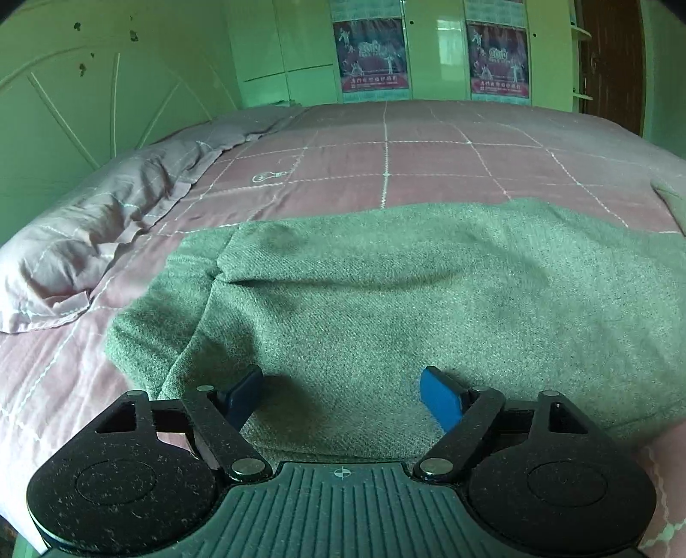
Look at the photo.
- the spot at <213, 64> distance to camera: 120.5cm
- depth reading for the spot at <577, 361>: 14.1cm
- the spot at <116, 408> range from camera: 7.6cm
